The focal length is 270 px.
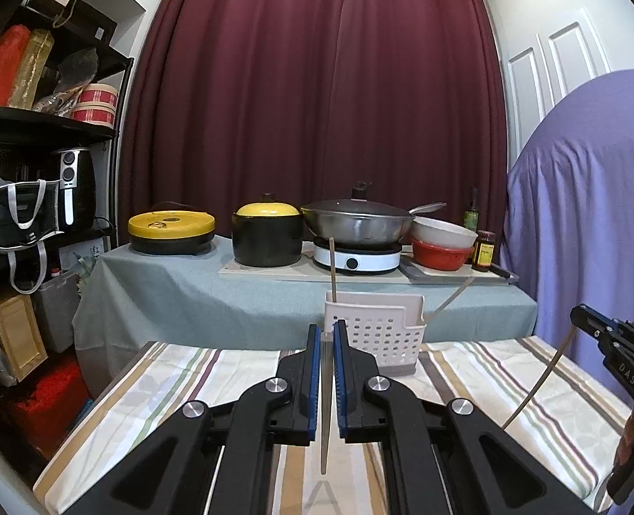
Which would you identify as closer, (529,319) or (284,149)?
(529,319)

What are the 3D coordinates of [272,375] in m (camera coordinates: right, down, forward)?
(-0.083, 0.216, 0.457)

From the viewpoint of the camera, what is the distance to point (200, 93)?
94.9cm

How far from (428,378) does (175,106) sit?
4.410 feet

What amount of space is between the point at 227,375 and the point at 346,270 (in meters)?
0.41

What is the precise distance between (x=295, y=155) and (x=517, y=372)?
3.489ft

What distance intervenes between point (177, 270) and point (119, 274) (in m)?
0.21

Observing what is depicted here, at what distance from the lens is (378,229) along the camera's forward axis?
25.39 inches

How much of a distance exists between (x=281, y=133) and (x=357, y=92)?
36.4 centimetres

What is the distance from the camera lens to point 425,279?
2.261ft

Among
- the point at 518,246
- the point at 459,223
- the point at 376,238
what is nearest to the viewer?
the point at 376,238

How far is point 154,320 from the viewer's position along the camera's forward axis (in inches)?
25.01

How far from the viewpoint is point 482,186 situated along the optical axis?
0.92m

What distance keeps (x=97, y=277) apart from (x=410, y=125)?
4.217ft

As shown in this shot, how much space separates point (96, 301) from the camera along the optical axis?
0.59 meters

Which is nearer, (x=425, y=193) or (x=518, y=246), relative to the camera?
(x=518, y=246)

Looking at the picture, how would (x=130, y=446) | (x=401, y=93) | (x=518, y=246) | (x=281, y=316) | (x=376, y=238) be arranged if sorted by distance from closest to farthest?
1. (x=130, y=446)
2. (x=281, y=316)
3. (x=376, y=238)
4. (x=518, y=246)
5. (x=401, y=93)

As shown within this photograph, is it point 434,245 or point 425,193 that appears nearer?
point 434,245

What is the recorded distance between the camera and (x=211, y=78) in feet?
3.01

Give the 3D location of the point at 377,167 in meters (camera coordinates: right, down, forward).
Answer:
(0.247, -0.378, 1.056)

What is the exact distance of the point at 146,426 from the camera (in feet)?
0.91

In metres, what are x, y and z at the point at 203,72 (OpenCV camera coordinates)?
(-0.522, -0.842, 0.922)

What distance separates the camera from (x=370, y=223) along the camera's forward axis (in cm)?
63.6
